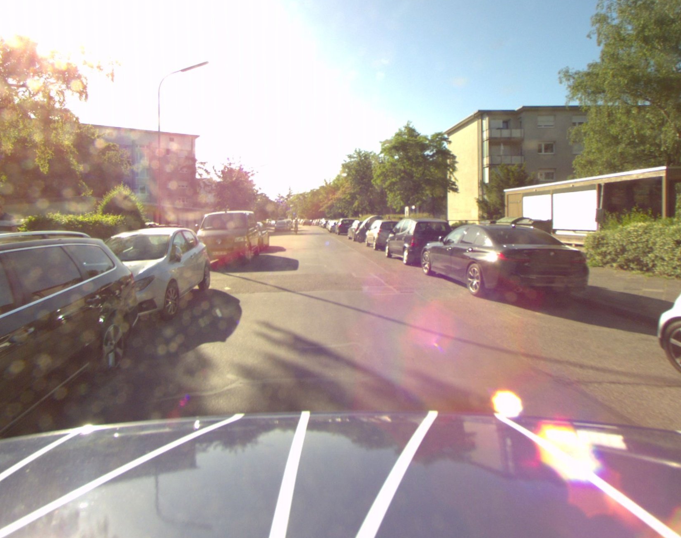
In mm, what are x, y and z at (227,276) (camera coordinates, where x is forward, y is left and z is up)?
(11081, 3433, -223)

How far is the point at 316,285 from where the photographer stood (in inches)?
371

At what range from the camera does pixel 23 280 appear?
289cm

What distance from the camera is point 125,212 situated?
15222 mm

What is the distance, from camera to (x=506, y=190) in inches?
1046

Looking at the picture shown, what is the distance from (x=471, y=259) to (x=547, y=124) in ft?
123

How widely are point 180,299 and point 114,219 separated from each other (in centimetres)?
934

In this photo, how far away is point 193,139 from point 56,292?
66.6m

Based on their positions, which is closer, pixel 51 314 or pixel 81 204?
pixel 51 314

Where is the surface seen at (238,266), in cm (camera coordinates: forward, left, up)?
(1352, 380, 12)

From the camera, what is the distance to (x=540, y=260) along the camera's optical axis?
6.92 meters

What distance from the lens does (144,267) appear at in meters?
5.92

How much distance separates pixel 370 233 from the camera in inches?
783

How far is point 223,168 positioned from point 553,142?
138 ft

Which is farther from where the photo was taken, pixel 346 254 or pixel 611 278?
pixel 346 254

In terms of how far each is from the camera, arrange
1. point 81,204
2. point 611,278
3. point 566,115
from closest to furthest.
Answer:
point 611,278 < point 81,204 < point 566,115

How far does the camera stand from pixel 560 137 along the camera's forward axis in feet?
124

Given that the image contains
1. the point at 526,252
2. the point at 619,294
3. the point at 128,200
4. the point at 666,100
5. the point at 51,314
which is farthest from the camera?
the point at 666,100

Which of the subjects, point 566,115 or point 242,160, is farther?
point 242,160

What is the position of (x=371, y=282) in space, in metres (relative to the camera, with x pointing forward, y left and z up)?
(10.13, -0.76, -0.32)

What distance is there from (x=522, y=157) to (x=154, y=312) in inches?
1581

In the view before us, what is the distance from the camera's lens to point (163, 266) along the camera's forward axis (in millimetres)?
6023

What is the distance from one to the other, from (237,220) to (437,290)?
8419 millimetres
